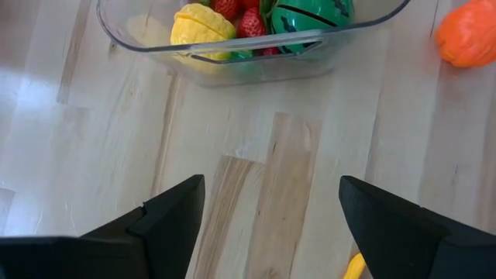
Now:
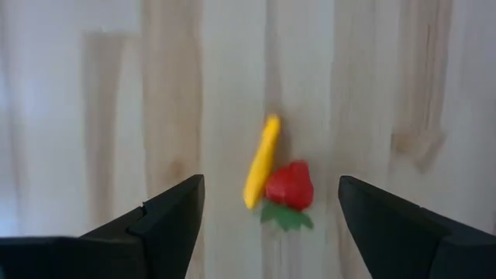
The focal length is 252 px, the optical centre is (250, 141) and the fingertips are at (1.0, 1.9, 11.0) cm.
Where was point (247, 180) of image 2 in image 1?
out of view
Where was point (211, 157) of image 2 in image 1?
[305, 267]
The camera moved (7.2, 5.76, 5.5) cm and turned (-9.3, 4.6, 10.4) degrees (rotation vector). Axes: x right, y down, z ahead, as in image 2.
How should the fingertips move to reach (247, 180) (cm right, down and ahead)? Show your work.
Match in image 1: out of view, so can't triangulate
Estimated depth ≈ 17.8 cm
Right of the camera = (x - centre x) · depth / focal length = (247 - 250) · 17.8 / 252 = -0.2 cm
Down from the camera = (y - centre y) · depth / focal length = (180 - 141) · 17.8 / 252 = 2.8 cm
From the fingertips = (right, down, depth) - fingertips = (-0.2, 2.8, 17.8) - (1.0, 1.9, 11.0) = (-1.2, 0.9, 6.8) cm
Would closing now pinch that exact spot? no
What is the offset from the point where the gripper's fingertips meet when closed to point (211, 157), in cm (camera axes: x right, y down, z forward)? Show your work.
Match in image 1: (305, 267)
Lens distortion: small
With the camera's turn undone = (305, 267) rotated by (9.3, -4.6, -10.4) degrees = (298, 209)
Disparity in x = 298 - 211 = 87 px
Pixels from centre = 298 - 250 = 48 px
Depth = (focal length · move right - pixels from centre · move ahead) / disparity = (252 · 7.2 - 48 · 5.5) / 87 = (1814.4 - 264) / 87 = 1550.4 / 87 = 17.8 cm
Right of the camera = (x - centre x) · depth / focal length = (211 - 250) · 17.8 / 252 = -2.8 cm
Down from the camera = (y - centre y) · depth / focal length = (157 - 141) · 17.8 / 252 = 1.1 cm
From the fingertips = (right, down, depth) - fingertips = (-2.8, 1.1, 17.8) - (1.0, 1.9, 11.0) = (-3.8, -0.8, 6.8) cm
Would closing now pinch that exact spot? no
